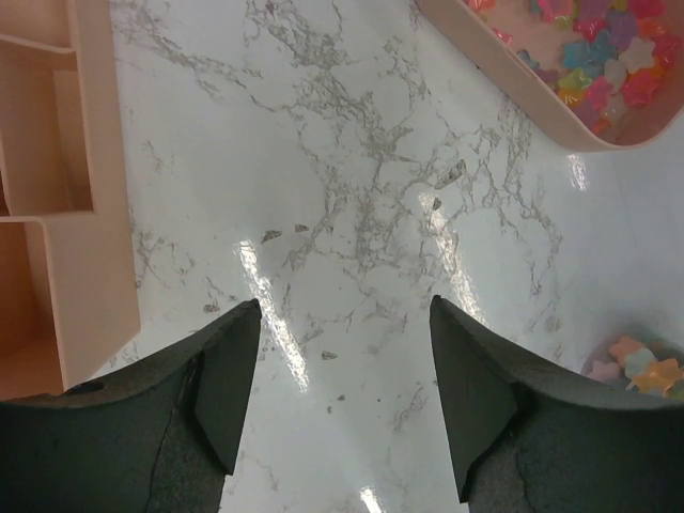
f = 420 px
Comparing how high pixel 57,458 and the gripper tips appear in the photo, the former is lower.
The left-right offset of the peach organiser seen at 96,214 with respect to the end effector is 0.131 m to the left.
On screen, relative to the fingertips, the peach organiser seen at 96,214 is higher.
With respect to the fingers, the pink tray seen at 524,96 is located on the right.
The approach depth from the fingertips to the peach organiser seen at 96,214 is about 0.077 m.
